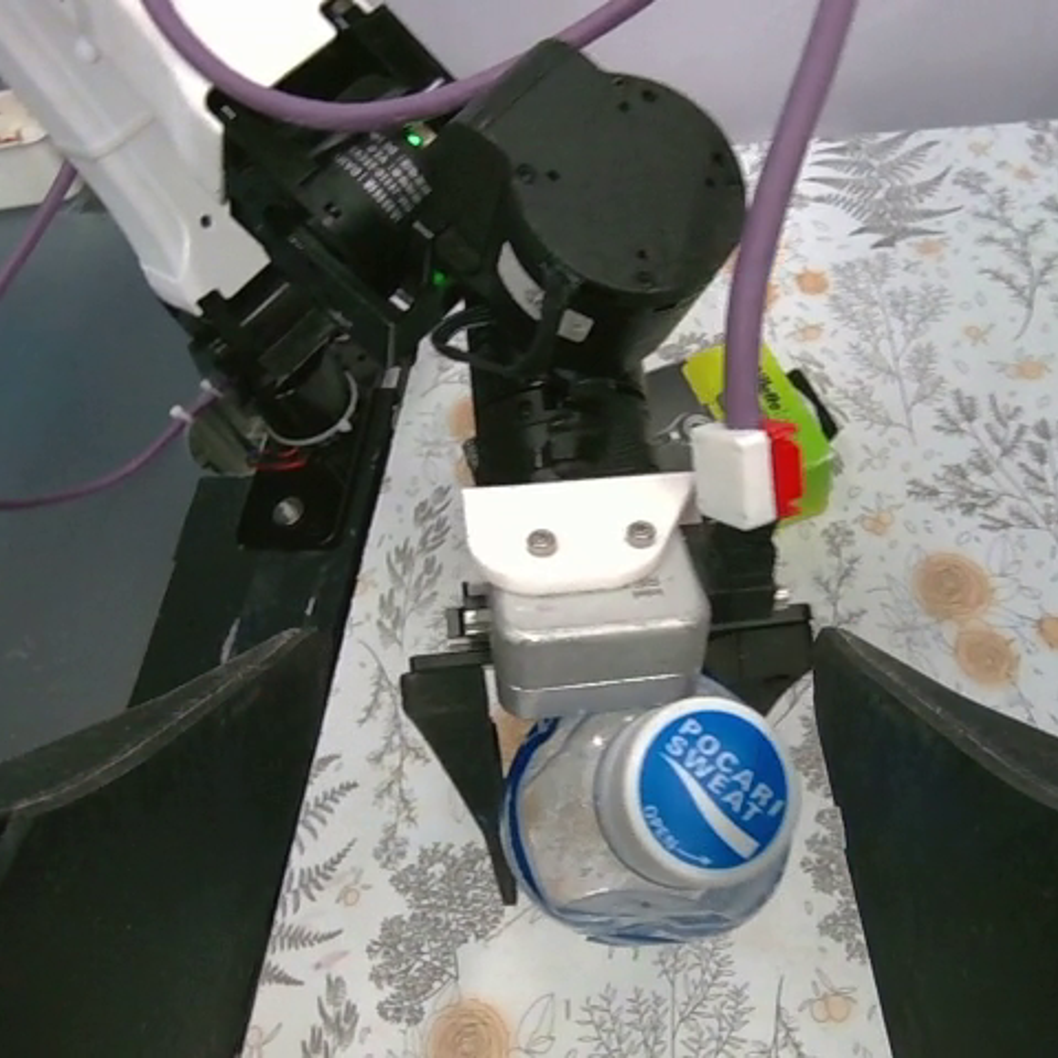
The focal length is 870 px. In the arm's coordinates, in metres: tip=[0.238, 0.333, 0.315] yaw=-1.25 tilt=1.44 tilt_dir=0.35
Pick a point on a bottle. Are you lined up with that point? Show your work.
Bottle: at (547, 856)
Spot straight below the gripper: (582, 692)
Gap right in the picture ≈ -0.009 m
Gap up in the picture ≈ -0.025 m
Picture right, in the arm's axes = (cos(yaw), sin(yaw)) = (cos(-1.25), sin(-1.25)) = (0.315, -0.949)
Picture up, in the arm's axes = (-sin(yaw), cos(yaw)) = (0.949, 0.315)
Move = gap right × picture right + gap up × picture up = -0.009 × (0.315, -0.949) + (-0.025) × (0.949, 0.315) = (-0.027, 0.001) m
Goal = tip + move = (0.238, 0.333) + (-0.027, 0.001) = (0.211, 0.334) m
Length of the move = √((-0.027)² + 0.001²) = 0.027 m
Lined up (within 0.02 m)? 0.027 ≥ 0.02, so no
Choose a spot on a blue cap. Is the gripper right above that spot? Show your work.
Blue cap: at (699, 796)
Spot straight below the gripper: (582, 692)
Gap right in the picture ≈ 0.021 m
Gap up in the picture ≈ -0.025 m
Picture right, in the arm's axes = (cos(yaw), sin(yaw)) = (cos(-1.25), sin(-1.25)) = (0.315, -0.949)
Picture up, in the arm's axes = (-sin(yaw), cos(yaw)) = (0.949, 0.315)
Move = gap right × picture right + gap up × picture up = 0.021 × (0.315, -0.949) + (-0.025) × (0.949, 0.315) = (-0.017, -0.028) m
Goal = tip + move = (0.238, 0.333) + (-0.017, -0.028) = (0.221, 0.305) m
Length of the move = √((-0.017)² + (-0.028)²) = 0.033 m
Lined up (within 0.02 m)? 0.033 ≥ 0.02, so no
